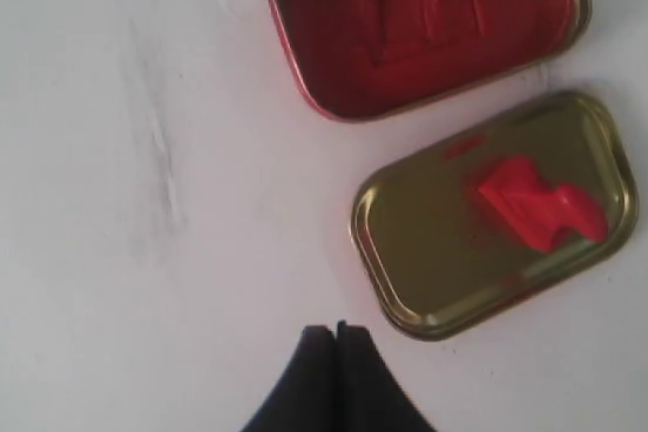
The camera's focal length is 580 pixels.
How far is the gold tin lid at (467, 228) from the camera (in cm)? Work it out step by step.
Real size: about 13.3 cm
Edge pixels: (368, 274), (625, 157)
Size in pixels = sqrt((625 - 368)^2 + (274 - 157)^2) = 282 px
Depth = focal length * real size / size in pixels = 580 * 13.3 / 282 = 27.4 cm
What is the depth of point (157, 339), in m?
0.247
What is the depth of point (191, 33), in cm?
24.0
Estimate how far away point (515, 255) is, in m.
0.274
